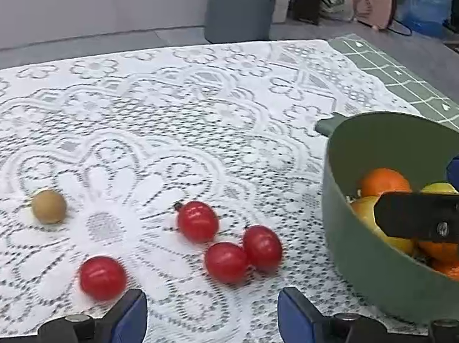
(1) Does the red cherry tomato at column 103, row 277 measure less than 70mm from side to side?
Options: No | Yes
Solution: Yes
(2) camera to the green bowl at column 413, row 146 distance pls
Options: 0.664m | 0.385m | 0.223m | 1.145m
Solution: 0.385m
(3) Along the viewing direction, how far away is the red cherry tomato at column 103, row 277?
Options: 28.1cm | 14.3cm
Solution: 28.1cm
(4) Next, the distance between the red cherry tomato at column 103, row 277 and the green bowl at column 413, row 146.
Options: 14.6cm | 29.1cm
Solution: 29.1cm
